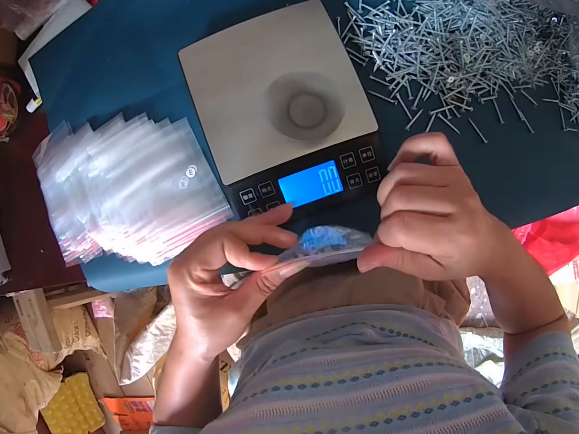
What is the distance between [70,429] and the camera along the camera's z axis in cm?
71.4

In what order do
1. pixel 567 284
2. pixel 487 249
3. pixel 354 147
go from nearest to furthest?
pixel 487 249 < pixel 354 147 < pixel 567 284

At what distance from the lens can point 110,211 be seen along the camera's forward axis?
0.316 m

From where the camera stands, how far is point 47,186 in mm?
327

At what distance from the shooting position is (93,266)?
1.126 ft

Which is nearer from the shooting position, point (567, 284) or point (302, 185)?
point (302, 185)

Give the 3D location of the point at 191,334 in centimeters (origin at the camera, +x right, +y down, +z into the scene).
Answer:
(-7.1, 8.5, 20.1)

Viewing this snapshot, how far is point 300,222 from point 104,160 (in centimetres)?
24.5

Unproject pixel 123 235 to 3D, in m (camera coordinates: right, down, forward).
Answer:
(-0.194, 0.019, 0.318)

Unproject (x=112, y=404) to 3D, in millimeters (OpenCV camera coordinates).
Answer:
(-700, 722, 871)

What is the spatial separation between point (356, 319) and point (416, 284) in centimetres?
9.5

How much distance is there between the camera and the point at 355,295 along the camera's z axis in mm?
332

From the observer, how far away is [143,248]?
0.321m

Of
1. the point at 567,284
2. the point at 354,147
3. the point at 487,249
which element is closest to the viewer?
the point at 487,249

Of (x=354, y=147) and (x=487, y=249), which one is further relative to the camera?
(x=354, y=147)

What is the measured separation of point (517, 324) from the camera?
0.787ft

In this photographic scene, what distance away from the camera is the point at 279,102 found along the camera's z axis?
271 millimetres

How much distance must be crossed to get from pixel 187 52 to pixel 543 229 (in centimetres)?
83.0

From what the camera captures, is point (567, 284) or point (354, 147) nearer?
point (354, 147)

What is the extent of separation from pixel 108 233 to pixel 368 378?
324mm

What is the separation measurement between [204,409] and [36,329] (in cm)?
57.2

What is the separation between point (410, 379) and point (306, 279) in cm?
18.9

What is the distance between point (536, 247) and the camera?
563 mm
